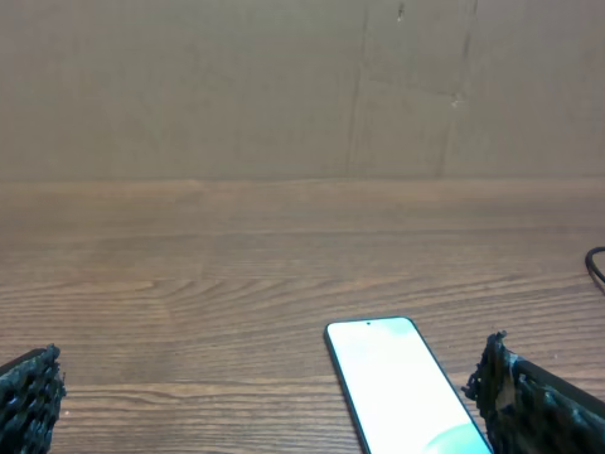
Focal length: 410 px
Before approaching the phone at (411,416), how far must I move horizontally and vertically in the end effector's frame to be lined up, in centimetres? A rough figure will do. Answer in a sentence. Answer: Go 10 cm right and 15 cm down.
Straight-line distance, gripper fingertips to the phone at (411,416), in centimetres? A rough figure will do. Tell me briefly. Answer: Distance from the fingertips to the phone at (411,416): 22 cm.
